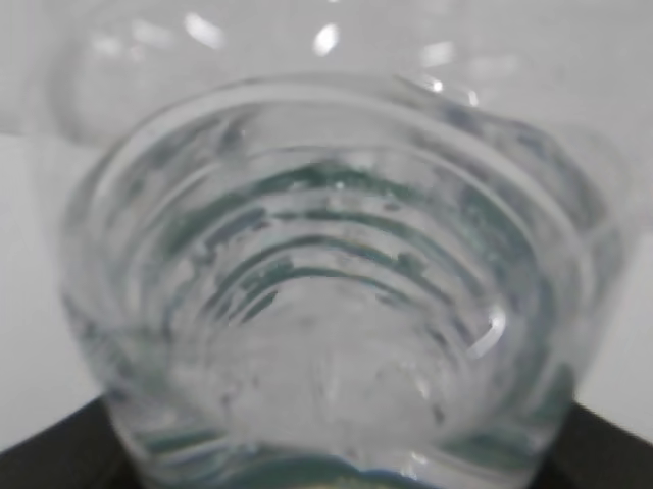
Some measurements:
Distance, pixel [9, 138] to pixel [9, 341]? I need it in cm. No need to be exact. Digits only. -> 18
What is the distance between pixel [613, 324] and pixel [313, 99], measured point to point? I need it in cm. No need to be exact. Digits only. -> 19
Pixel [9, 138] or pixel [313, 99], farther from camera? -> pixel [9, 138]
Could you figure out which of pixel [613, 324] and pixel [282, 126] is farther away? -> pixel [282, 126]
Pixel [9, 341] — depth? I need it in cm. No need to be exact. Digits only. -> 22
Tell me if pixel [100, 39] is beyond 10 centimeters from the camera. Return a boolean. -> True
